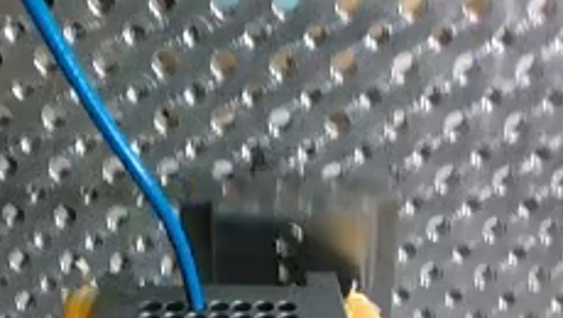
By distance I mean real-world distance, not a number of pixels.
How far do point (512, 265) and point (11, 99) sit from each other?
0.646ft

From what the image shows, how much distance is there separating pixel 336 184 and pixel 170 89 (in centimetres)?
7.0

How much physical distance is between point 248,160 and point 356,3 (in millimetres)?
66

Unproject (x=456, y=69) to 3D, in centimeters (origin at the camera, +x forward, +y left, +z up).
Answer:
(25.7, -5.8, 2.9)

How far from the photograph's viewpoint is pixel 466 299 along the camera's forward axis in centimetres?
29.7

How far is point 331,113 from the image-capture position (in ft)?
0.861

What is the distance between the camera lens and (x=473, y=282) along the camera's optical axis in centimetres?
29.3

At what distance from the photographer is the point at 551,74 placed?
25.9cm

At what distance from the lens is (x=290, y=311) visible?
0.129 m

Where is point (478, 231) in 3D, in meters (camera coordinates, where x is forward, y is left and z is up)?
(0.284, -0.073, -0.027)

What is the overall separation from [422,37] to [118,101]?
10.5cm

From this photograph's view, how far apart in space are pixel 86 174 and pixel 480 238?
0.491ft

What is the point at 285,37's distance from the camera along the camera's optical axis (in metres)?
0.251

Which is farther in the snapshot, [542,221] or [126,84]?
[542,221]

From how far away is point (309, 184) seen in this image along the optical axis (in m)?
0.273

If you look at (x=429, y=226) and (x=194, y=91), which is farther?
(x=429, y=226)

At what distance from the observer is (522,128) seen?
26.6 centimetres

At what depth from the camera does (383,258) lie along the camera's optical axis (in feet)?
0.943

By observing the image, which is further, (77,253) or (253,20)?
(77,253)

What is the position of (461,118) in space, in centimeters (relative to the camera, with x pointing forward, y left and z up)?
(26.4, -6.2, 1.4)

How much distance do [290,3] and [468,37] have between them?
0.060 metres
